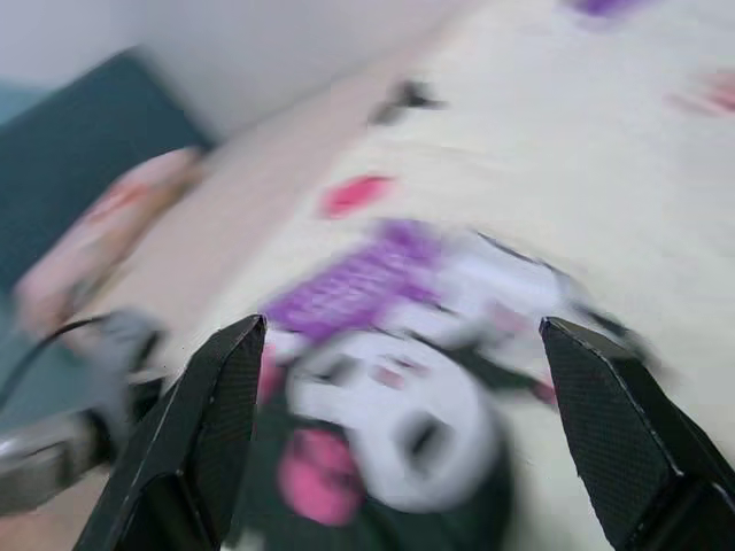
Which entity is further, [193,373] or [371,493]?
[371,493]

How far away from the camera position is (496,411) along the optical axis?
177mm

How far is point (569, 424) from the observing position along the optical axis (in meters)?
0.097

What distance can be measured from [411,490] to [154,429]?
12.9cm

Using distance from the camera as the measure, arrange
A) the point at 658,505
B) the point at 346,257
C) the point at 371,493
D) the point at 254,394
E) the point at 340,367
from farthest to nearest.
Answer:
the point at 346,257 > the point at 340,367 > the point at 371,493 > the point at 254,394 > the point at 658,505

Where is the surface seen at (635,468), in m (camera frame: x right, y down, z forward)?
(0.043, 0.032, 0.073)

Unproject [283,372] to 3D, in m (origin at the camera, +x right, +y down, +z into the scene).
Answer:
(-0.049, 0.061, 0.268)

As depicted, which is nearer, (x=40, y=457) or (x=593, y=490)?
(x=593, y=490)

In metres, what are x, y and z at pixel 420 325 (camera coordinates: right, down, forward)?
(0.027, 0.030, 0.235)

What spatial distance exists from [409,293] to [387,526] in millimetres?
123

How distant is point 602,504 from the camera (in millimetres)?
82

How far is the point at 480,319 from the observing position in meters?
0.214

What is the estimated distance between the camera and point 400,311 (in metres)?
0.252

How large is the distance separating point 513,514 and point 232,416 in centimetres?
11.4

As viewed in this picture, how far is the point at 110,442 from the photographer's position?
12.21 inches

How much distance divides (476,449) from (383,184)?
0.301m

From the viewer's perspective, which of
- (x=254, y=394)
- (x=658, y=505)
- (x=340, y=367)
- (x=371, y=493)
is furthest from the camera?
(x=340, y=367)

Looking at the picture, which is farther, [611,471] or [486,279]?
[486,279]

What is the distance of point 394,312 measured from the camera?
0.255 metres

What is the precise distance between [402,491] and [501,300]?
3.75 inches

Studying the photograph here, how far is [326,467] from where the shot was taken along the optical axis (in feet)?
0.659

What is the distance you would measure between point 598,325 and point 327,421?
0.127 meters

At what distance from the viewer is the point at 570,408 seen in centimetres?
9.7
